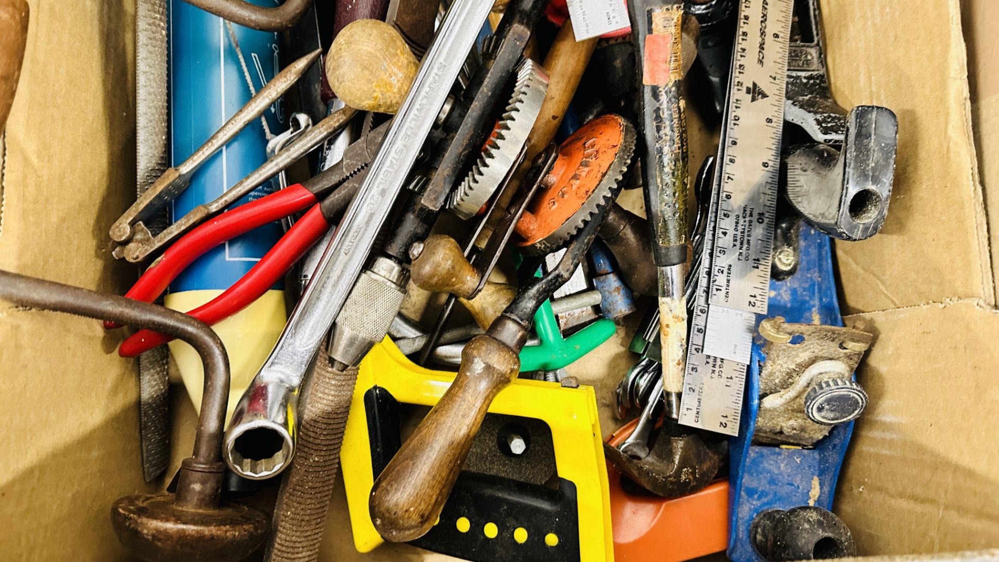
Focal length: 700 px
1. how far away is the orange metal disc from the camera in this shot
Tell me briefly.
Its depth is about 30.4 centimetres.
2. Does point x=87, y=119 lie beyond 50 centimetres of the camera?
No.
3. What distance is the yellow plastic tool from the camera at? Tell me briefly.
32.2 centimetres.
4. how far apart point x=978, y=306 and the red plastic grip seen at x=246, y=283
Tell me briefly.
Close to 30.2 centimetres.
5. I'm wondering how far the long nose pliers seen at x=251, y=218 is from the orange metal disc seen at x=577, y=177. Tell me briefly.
About 14.7 centimetres apart.
